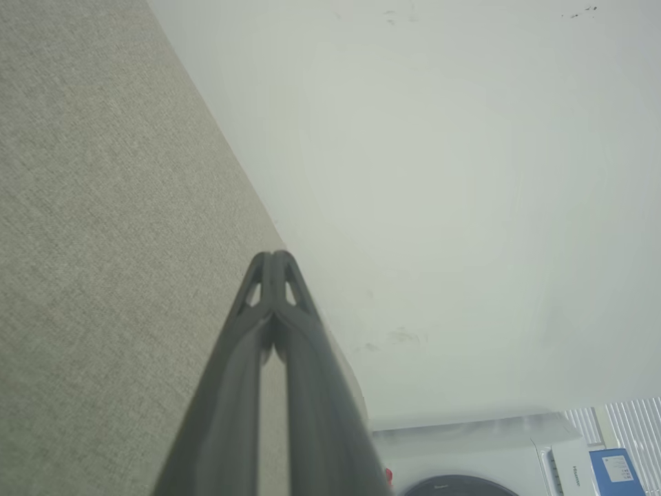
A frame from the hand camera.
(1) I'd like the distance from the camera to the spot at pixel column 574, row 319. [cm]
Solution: 92.5 cm.
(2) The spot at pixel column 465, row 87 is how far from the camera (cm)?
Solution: 57.1 cm.
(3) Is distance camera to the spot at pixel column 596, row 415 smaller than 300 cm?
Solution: Yes.
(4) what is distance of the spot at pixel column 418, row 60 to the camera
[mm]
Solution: 541 mm.
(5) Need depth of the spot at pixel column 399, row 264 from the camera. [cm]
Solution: 79.2 cm.
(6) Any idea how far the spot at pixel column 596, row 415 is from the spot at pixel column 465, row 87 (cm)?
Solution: 119.1 cm.
